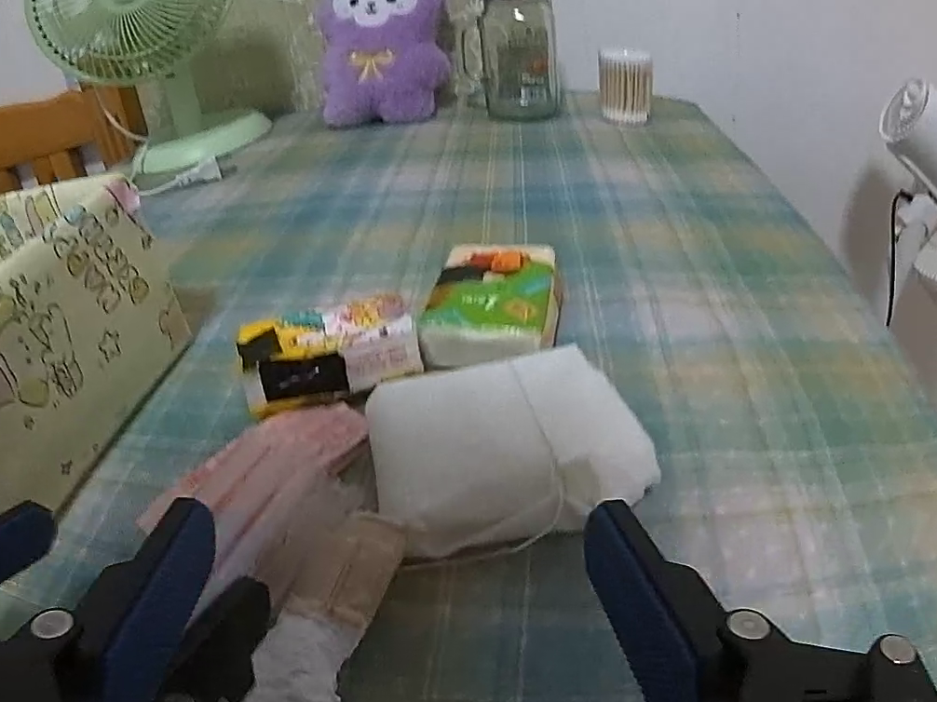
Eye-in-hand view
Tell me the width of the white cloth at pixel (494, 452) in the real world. 88 millimeters
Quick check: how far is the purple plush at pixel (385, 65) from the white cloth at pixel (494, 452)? 480 millimeters
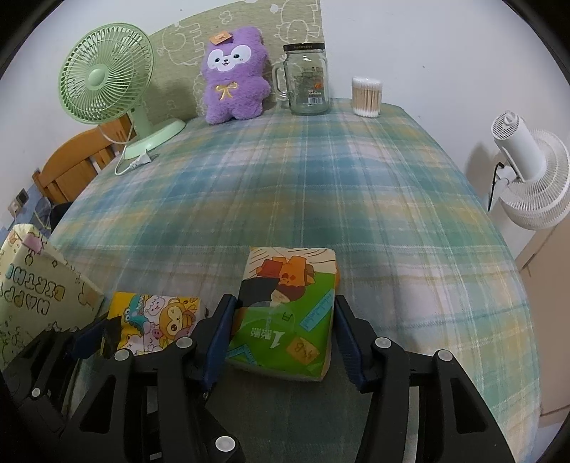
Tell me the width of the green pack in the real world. 46 millimeters
